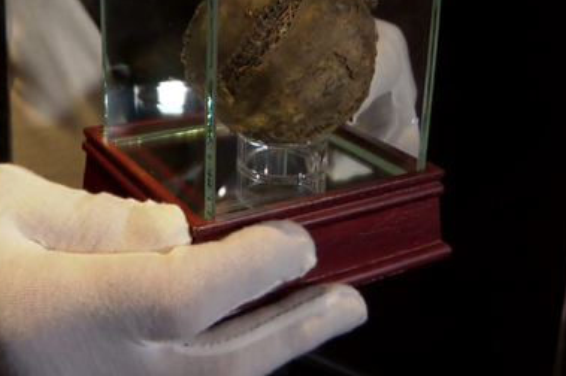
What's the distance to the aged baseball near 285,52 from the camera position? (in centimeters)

Approximately 43.5 cm.

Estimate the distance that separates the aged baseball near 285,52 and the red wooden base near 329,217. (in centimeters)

Estimated: 6.6 cm.

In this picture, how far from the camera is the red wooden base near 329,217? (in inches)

The camera is 17.6 in from the red wooden base near 329,217.

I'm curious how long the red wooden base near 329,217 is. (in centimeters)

around 14.7 cm

